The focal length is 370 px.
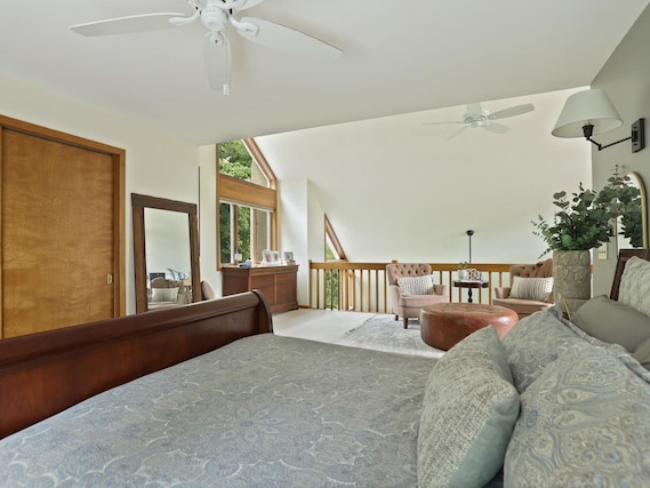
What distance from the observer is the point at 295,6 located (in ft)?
6.11

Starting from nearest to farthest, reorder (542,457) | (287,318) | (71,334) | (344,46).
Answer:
(542,457) < (71,334) < (344,46) < (287,318)

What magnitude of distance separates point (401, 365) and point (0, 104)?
307 centimetres

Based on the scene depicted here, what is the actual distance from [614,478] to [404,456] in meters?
0.53

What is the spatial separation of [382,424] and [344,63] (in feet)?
7.04

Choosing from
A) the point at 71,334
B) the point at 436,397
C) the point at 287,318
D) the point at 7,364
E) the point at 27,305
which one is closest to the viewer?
the point at 436,397

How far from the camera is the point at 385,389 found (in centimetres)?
139

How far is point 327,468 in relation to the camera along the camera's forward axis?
0.90 m

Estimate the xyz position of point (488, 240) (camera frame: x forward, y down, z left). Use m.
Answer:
(6.65, -0.06, -2.86)

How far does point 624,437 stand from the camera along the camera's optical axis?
54cm

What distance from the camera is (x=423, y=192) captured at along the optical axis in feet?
20.8

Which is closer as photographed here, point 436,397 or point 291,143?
point 436,397

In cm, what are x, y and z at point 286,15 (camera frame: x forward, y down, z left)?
(194, -119, 20)

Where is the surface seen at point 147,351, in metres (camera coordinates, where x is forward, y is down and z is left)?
(1.72, 0.50, 0.83)

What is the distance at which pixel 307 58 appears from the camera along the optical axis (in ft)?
7.00

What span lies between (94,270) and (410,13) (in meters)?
3.04

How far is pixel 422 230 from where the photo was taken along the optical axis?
692 centimetres

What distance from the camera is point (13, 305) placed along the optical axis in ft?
8.34

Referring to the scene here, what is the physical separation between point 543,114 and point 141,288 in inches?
203

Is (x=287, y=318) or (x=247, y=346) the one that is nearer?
(x=247, y=346)

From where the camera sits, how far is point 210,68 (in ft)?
6.87

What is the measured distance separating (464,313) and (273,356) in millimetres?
2297

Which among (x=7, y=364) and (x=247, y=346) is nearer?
(x=7, y=364)
